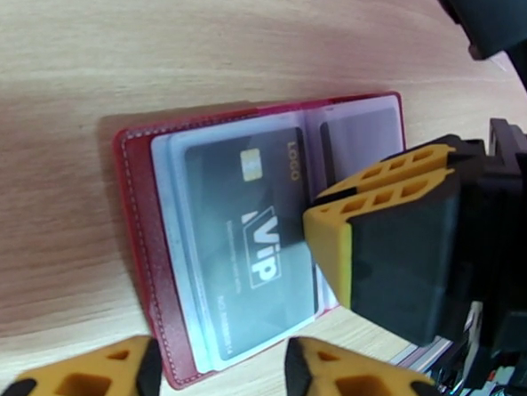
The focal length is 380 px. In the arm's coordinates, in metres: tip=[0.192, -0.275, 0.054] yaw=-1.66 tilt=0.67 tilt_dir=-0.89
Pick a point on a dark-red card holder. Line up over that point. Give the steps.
Dark-red card holder: pixel (135, 246)
Going straight down, the gripper lands at: (165, 303)
Gap right in the picture ~ -0.010 m
Gap up in the picture ~ 0.021 m
Picture right, in the arm's axes = (cos(yaw), sin(yaw)) = (cos(-1.66), sin(-1.66)) = (-0.089, -0.996)
Picture up, in the arm's axes = (-sin(yaw), cos(yaw)) = (0.996, -0.089)
Move = gap right * picture right + gap up * picture up = -0.010 * (-0.089, -0.996) + 0.021 * (0.996, -0.089) = (0.022, 0.008) m
New position = tip + move = (0.192, -0.275) + (0.022, 0.008) = (0.214, -0.267) m
Length of the move = sqrt(0.022**2 + 0.008**2) = 0.023 m
Lined up before the move (within 0.02 m)? 0.023 >= 0.02, so no
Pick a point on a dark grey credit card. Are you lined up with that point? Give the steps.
Dark grey credit card: pixel (249, 237)
Going straight down, the gripper lands at: (165, 303)
Gap right in the picture ~ 0.033 m
Gap up in the picture ~ 0.021 m
Picture right, in the arm's axes = (cos(yaw), sin(yaw)) = (cos(-1.66), sin(-1.66)) = (-0.089, -0.996)
Picture up, in the arm's axes = (-sin(yaw), cos(yaw)) = (0.996, -0.089)
Move = gap right * picture right + gap up * picture up = 0.033 * (-0.089, -0.996) + 0.021 * (0.996, -0.089) = (0.018, -0.035) m
New position = tip + move = (0.192, -0.275) + (0.018, -0.035) = (0.210, -0.310) m
Length of the move = sqrt(0.018**2 + (-0.035)**2) = 0.039 m
Lined up (within 0.02 m)? 0.039 >= 0.02, so no
